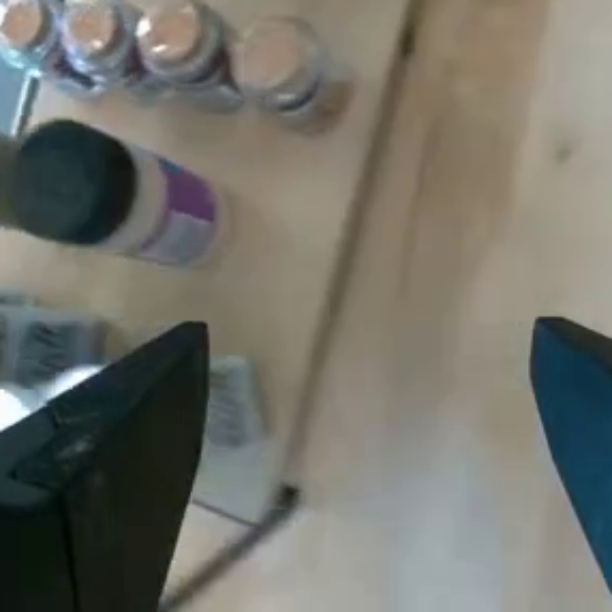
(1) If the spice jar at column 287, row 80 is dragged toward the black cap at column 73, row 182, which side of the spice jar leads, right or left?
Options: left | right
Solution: left
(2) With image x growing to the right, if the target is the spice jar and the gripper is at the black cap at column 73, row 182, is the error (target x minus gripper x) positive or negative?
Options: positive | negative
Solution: positive
